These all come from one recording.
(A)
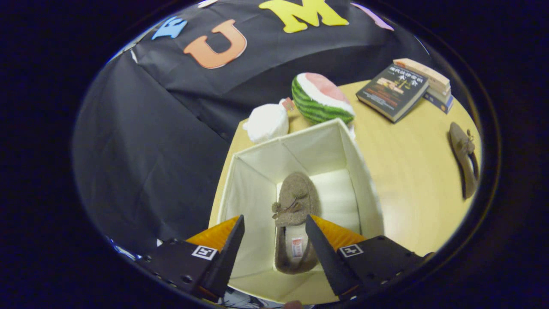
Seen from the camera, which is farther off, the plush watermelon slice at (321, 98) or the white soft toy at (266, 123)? The white soft toy.
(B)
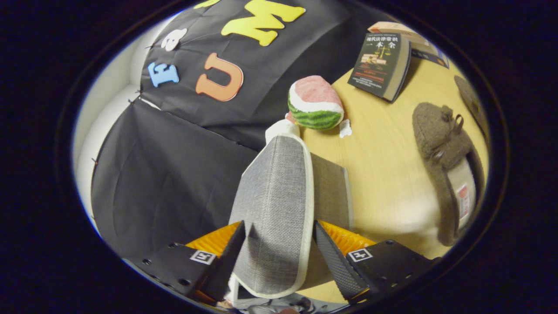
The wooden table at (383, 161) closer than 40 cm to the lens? Yep.
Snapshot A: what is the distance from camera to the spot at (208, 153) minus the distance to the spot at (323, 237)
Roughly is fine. 72 cm.
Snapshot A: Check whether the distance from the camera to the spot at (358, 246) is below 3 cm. Nope.
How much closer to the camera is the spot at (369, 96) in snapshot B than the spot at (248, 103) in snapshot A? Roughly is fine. 36 cm.
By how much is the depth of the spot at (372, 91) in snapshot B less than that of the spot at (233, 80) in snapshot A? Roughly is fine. 30 cm.
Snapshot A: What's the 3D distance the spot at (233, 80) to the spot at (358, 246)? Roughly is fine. 76 cm.
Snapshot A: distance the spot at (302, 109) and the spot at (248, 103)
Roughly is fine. 42 cm.
